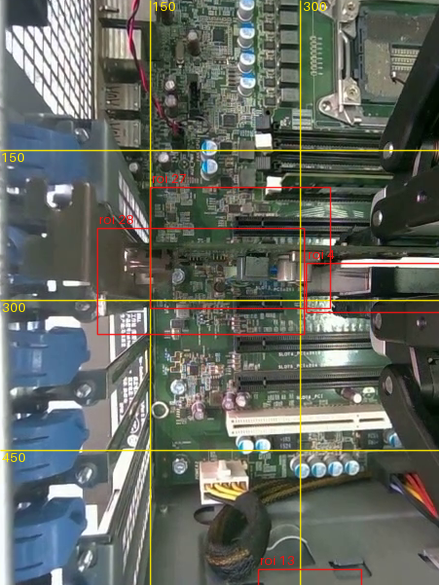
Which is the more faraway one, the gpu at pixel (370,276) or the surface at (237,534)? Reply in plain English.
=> Of the gpu at pixel (370,276) and the surface at (237,534), the one farther from the camera is the surface at (237,534).
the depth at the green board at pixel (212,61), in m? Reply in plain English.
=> The distance from the camera to the green board at pixel (212,61) is 0.205 m.
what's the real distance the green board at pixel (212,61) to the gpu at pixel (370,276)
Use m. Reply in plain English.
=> distance from the green board at pixel (212,61) to the gpu at pixel (370,276) is roughly 0.155 m
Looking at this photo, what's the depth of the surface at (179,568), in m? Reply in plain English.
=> Looking through the camera, the surface at (179,568) is about 0.148 m away.
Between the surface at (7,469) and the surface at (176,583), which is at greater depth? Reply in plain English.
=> Between the surface at (7,469) and the surface at (176,583), the more distant from the lens is the surface at (176,583).
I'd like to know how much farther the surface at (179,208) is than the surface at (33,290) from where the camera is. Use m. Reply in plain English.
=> The depth gap between the surface at (33,290) and the farther surface at (179,208) is 0.115 m.
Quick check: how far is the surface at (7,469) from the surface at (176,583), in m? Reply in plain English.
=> The 3D distance between the surface at (7,469) and the surface at (176,583) comes to 0.124 m.
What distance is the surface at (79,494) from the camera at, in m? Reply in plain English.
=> The estimated depth of the surface at (79,494) from the camera is 0.090 m.
